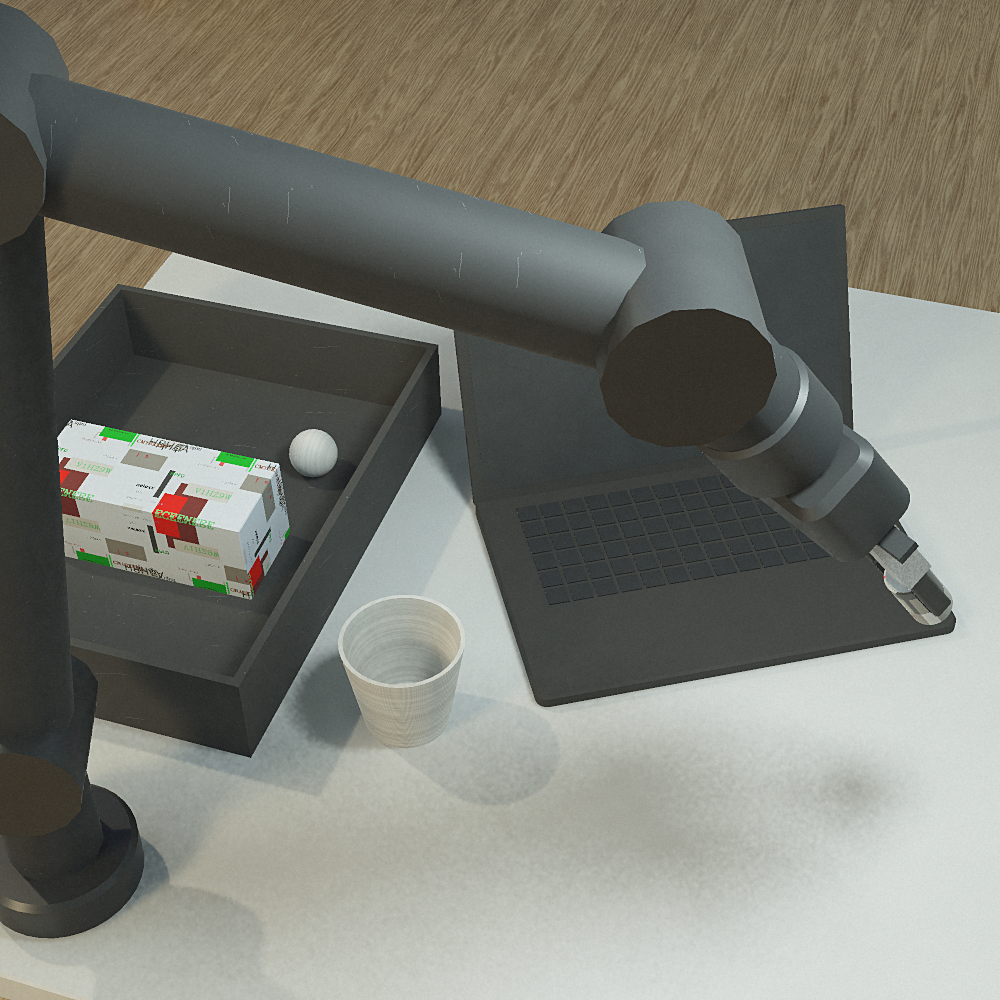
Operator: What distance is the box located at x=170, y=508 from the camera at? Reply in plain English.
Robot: Roughly 1.30m from the viewpoint.
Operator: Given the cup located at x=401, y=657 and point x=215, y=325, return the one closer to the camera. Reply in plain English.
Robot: The cup located at x=401, y=657.
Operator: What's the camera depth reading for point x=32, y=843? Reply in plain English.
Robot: The camera is 1.08m from point x=32, y=843.
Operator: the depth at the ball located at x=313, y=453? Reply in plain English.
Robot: About 1.41m.
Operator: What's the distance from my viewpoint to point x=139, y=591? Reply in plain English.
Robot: 1.34m or so.
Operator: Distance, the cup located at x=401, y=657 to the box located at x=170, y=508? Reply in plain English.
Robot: They're about 0.21m apart.
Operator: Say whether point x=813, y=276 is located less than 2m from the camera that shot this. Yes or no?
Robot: Yes
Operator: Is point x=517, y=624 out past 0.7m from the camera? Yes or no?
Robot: Yes
